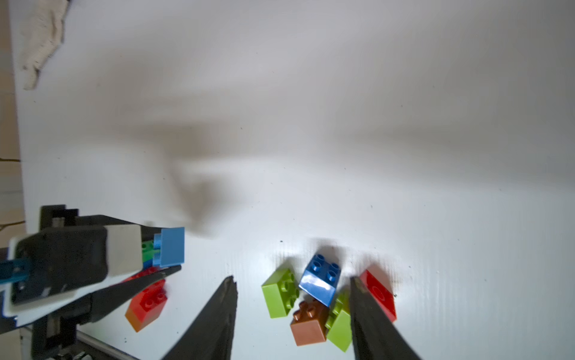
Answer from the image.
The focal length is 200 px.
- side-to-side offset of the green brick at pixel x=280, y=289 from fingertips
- Left 1.1 centimeters.
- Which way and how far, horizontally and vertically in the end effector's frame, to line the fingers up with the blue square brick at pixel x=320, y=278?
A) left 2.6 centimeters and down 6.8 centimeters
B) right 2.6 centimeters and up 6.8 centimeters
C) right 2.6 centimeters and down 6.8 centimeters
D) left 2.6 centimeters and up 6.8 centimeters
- C
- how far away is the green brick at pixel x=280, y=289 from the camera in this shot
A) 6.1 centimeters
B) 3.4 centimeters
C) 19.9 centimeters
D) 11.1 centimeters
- C
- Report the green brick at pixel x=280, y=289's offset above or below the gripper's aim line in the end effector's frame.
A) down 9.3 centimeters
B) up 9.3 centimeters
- A
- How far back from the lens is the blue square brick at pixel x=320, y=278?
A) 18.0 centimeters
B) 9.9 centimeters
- A
